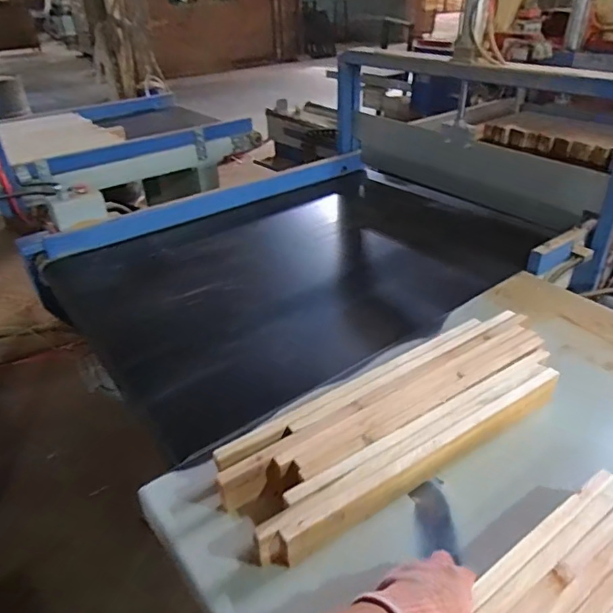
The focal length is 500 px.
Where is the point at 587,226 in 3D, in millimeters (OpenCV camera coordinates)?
(665, -190, 1188)

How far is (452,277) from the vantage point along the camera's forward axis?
116.1 cm

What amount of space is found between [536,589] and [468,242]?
93.4 cm

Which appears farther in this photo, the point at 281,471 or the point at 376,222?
the point at 376,222

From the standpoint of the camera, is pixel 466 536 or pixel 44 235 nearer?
pixel 466 536

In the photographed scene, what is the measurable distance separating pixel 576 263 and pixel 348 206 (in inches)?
28.51

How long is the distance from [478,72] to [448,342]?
0.833 m

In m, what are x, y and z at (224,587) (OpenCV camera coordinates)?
(-0.093, 0.320, 0.571)

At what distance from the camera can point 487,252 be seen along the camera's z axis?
1248mm

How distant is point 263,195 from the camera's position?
1586 millimetres

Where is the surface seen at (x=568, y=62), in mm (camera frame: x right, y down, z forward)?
(1027, -958, 1969)

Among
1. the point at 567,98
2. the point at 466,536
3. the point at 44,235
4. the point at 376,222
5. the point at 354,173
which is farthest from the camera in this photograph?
the point at 567,98

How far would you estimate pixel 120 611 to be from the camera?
4.715 feet

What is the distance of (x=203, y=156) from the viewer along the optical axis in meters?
2.170

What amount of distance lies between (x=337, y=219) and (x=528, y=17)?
62.64 inches

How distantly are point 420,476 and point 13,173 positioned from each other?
1.765 metres

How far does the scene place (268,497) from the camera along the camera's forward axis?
2.181 feet

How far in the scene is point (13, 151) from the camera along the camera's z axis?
2238 mm

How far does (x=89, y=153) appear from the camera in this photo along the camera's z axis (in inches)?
76.13

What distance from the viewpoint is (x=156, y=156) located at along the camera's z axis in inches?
81.92

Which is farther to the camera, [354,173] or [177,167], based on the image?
[177,167]

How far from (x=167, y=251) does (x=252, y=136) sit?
113.2 cm

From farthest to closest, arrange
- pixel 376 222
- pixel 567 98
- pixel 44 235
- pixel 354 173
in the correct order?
1. pixel 567 98
2. pixel 354 173
3. pixel 376 222
4. pixel 44 235
